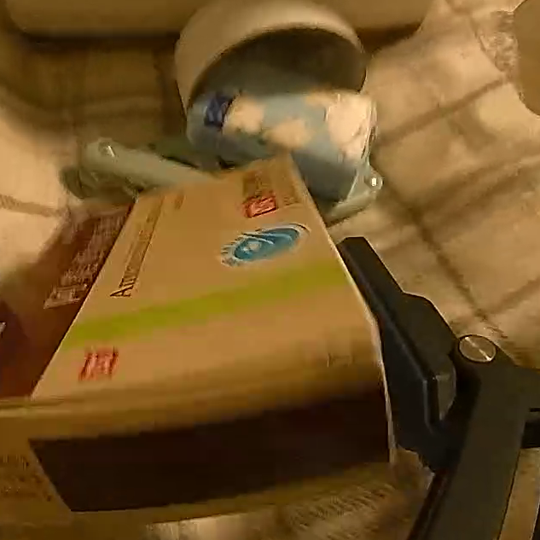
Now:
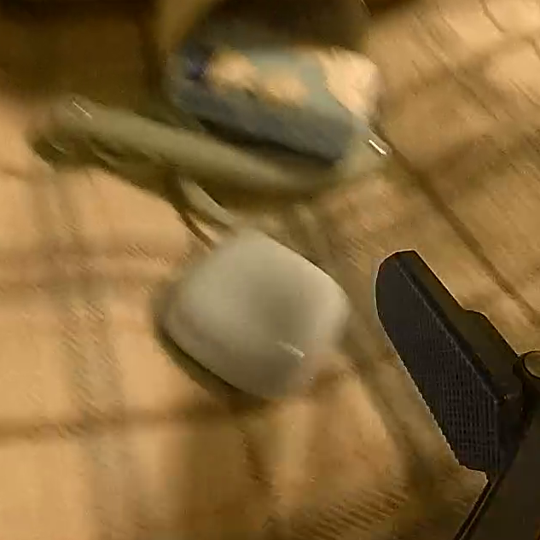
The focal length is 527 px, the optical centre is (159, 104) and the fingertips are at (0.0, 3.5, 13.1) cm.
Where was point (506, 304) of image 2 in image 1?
[478, 327]
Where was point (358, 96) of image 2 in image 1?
[357, 138]
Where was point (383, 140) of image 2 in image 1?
[378, 173]
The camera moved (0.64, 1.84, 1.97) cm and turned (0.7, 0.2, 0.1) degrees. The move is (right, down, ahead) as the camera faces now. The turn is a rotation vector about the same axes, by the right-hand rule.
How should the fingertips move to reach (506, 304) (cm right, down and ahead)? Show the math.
In image 1: (478, 327)
Lens distortion: too large to triangulate
Estimated depth: about 12.6 cm
Right of the camera: about 10.5 cm
Down from the camera: about 6.0 cm
Offset = (right, down, depth) - fingertips = (10.5, 6.0, 12.6) - (0.0, 3.5, 13.1) = (10.5, 2.5, -0.5) cm
Is that point where the fingertips would close? no
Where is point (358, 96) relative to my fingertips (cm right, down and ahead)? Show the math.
In image 1: (357, 138)
Lens distortion: small
With the camera's turn undone = (357, 138) rotated by (-0.7, -0.2, -0.1) degrees = (355, 144)
Parallax in y = 144 - 96 = 48 px
Pixels from centre = 144 - 104 = 40 px
Depth = (focal length * move down - pixels from centre * move ahead) / parallax = (527 * 1.84 - 40 * 1.97) / 48 = (969.68 - 78.8) / 48 = 890.88 / 48 = 18.6 cm
Right of the camera: about 7.4 cm
Down from the camera: about -0.3 cm
Offset = (right, down, depth) - fingertips = (7.4, -0.3, 18.6) - (0.0, 3.5, 13.1) = (7.4, -3.8, 5.5) cm
Is that point where the fingertips would close? no
